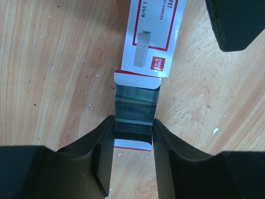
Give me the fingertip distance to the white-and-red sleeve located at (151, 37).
73 millimetres

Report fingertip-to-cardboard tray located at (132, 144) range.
21 millimetres

